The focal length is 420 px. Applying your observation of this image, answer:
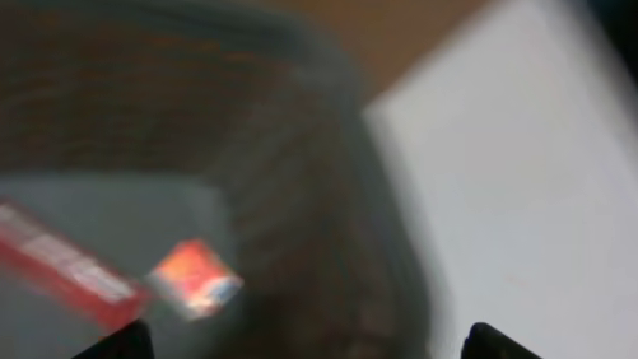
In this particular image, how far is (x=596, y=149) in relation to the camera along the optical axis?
497mm

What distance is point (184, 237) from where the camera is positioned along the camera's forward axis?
1.536ft

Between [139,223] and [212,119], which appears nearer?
[212,119]

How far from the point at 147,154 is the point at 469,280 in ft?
1.578

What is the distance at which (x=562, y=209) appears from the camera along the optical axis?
524 mm

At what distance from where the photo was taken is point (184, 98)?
370 millimetres

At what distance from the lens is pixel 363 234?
355mm

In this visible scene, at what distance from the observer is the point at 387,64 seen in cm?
61.4

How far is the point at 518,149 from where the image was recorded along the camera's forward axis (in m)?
0.562

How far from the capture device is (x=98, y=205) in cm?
42.9

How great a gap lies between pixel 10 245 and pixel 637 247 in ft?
2.130

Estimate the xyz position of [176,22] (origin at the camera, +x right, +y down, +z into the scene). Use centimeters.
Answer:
(-9.8, -10.7, 28.3)

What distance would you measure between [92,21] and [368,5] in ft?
1.016

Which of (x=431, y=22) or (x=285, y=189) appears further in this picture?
(x=431, y=22)

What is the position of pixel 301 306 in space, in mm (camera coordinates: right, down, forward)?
(-19, 129, 415)

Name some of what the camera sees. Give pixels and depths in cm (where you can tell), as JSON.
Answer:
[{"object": "mesh basket", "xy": [316, 135]}, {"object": "red pack", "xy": [41, 260], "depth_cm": 37.6}]

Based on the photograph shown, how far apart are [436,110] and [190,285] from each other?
17.54 inches

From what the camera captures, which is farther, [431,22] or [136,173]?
[431,22]
